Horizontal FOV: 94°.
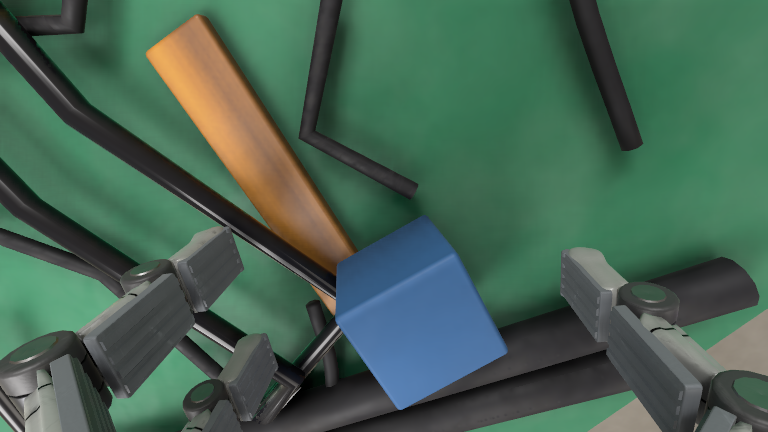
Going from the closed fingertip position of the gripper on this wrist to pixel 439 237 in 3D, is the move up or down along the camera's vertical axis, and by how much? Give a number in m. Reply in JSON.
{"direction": "up", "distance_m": 0.021}

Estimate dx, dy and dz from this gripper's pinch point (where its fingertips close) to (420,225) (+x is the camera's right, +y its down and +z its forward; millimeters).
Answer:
(9, -26, 10)

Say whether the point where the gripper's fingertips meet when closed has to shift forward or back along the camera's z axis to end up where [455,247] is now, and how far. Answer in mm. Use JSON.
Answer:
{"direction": "forward", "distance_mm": 27}

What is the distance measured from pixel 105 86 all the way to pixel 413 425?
8.82 inches

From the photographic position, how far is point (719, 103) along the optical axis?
0.146m

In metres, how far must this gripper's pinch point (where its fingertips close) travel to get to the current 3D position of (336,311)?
0.032

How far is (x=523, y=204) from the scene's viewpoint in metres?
0.167

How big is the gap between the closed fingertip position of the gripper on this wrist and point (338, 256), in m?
0.039

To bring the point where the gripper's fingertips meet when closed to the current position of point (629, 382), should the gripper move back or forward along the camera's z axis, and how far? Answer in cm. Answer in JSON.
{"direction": "back", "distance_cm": 5.1}

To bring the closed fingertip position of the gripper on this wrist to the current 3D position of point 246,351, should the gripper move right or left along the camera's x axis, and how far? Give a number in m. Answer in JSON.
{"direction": "left", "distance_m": 0.066}

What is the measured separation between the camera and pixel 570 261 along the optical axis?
13.2 cm

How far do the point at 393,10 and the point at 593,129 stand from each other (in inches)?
3.81

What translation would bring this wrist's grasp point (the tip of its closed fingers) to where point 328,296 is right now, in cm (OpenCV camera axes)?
(-3.6, 1.1, 3.3)

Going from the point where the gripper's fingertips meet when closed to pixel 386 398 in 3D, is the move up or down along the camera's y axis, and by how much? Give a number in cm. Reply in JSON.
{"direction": "down", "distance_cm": 6.5}

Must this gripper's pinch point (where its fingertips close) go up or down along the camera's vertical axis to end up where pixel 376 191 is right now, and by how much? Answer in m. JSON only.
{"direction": "up", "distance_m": 0.042}

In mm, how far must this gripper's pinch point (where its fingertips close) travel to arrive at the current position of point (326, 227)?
46

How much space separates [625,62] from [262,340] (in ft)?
0.627

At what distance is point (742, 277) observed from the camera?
0.154 metres

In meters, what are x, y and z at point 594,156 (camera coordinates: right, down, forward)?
(0.092, -0.026, 0.157)

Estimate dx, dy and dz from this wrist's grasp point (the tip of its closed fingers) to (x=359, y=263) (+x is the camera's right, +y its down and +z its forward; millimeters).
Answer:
(-18, -9, 8)
